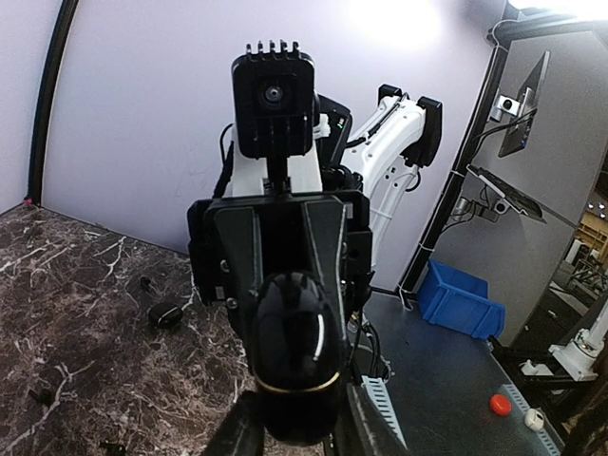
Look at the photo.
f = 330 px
(1) camera to the case seen at (295, 352) distance pls
[inches] Digits only.
Solution: 2.7
(2) Hey, which is nearer the camera, point (366, 352) or point (300, 371)?
Solution: point (300, 371)
(3) Given point (212, 342) and point (522, 165), return the one closer to the camera.
Solution: point (212, 342)
(4) Which of point (412, 79) or point (149, 290) is the shorter distance from the camera?
Solution: point (149, 290)
(5) Estimate the distance from the camera to point (516, 107). [inches] Digits only.
Solution: 24.5
